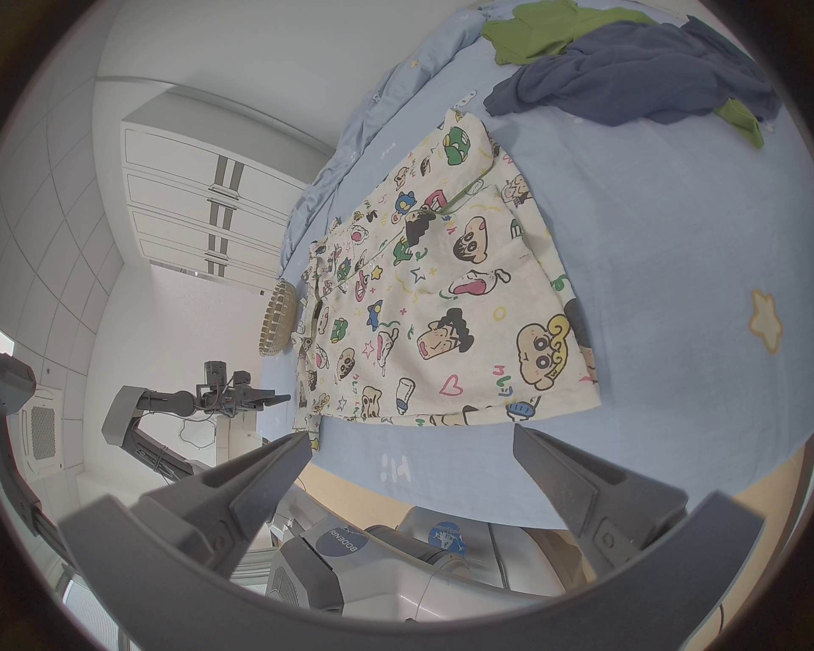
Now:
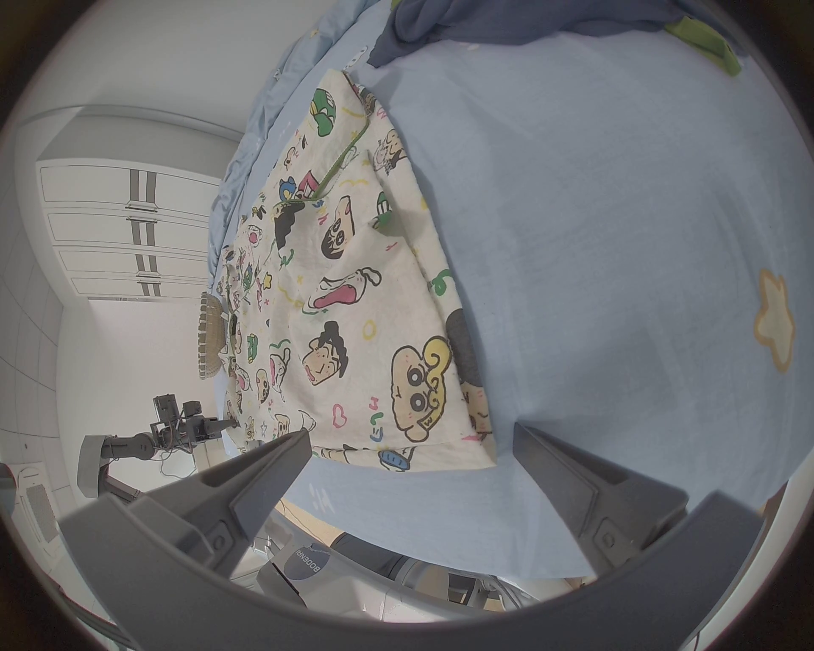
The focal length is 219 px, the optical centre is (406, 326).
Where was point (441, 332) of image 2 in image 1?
[562, 312]
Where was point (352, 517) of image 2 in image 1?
[433, 482]
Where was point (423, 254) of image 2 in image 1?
[546, 264]
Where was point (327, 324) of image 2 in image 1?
[450, 310]
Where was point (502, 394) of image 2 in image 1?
[598, 355]
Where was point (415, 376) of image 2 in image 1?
[541, 343]
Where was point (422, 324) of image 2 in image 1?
[546, 307]
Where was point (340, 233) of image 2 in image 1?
[472, 242]
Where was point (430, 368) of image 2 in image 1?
[554, 335]
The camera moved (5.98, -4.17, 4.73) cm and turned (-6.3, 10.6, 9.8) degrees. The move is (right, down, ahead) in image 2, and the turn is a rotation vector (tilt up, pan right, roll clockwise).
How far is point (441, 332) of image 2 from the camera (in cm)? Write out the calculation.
In image 1: (562, 312)
Lens distortion: too large to triangulate
Depth by eye: about 9.7 cm
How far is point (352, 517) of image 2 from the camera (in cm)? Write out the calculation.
In image 1: (433, 482)
Lens distortion: too large to triangulate
Depth by eye: about 14.8 cm
